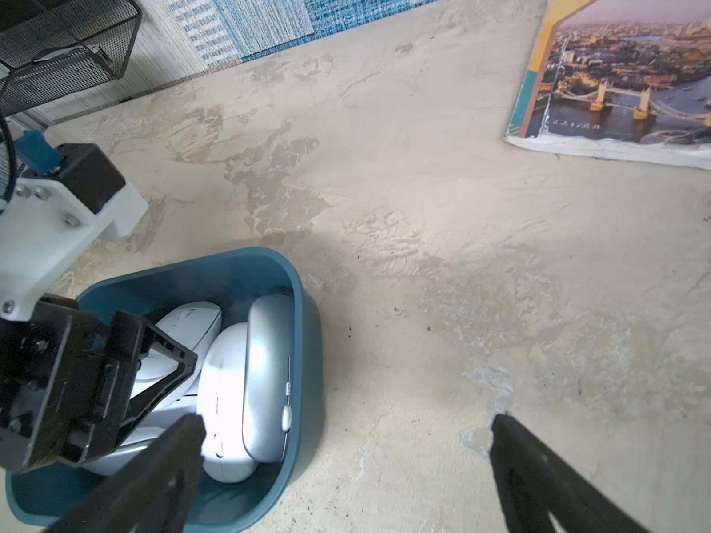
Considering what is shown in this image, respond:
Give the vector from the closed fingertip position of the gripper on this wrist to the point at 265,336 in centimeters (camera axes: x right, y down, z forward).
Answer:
(-6.2, -0.3, 11.8)

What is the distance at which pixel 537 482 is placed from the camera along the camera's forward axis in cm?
7.4

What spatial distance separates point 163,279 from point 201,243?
0.096 m

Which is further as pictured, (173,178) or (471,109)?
(173,178)

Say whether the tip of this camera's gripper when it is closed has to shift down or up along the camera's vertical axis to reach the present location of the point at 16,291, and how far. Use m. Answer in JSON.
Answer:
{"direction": "up", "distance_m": 0.038}

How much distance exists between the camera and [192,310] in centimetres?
27.7

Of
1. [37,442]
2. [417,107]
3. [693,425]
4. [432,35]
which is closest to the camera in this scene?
[37,442]

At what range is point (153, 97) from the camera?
52.2 cm

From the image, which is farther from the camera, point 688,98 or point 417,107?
point 417,107

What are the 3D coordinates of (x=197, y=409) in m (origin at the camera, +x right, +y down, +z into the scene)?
(-0.124, 0.104, 0.231)

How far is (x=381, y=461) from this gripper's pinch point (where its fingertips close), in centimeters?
13.8

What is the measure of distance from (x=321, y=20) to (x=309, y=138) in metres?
0.204

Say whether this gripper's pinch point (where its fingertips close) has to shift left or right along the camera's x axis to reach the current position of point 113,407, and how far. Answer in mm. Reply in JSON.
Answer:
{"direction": "left", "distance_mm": 130}

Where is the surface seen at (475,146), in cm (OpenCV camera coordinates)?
(11.2, -10.5, 28.2)

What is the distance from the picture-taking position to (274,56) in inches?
17.83

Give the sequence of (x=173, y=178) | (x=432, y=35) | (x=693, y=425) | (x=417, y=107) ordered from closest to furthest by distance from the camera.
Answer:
(x=693, y=425), (x=417, y=107), (x=432, y=35), (x=173, y=178)

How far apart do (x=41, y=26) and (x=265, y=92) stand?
1.268ft

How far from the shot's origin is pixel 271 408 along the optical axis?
19.8 cm

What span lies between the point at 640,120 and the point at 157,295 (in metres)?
0.426

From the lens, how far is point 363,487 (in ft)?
0.679

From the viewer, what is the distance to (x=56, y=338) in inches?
5.71

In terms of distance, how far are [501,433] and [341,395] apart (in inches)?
6.27

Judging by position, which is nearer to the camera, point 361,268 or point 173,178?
point 361,268

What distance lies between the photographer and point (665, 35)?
25.3 cm

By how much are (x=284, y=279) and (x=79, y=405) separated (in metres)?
0.139

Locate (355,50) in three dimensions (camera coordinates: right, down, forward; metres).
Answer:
(0.000, -0.267, 0.395)

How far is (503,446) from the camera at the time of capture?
9.0 centimetres
